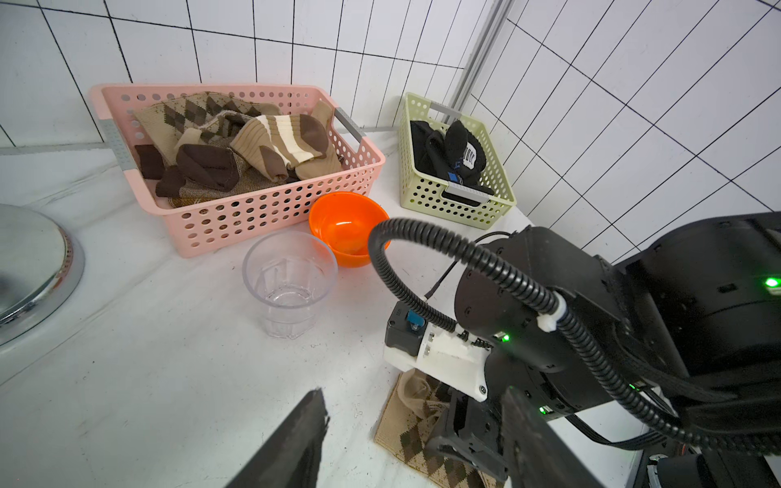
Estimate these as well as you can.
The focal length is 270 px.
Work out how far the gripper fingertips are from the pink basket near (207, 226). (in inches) 12.0 in
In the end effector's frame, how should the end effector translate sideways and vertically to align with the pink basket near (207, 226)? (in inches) 8.5 in to the left, 1.2 in down
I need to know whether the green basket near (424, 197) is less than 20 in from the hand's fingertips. Yes
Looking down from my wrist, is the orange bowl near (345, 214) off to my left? Yes
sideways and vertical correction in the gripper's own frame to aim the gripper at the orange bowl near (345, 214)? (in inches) 3.3 in to the left, 2.2 in down
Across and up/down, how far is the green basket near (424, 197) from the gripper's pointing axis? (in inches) 1.5 in to the right, 2.4 in down
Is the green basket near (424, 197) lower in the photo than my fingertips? No
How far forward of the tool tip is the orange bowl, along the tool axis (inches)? 12.5 in
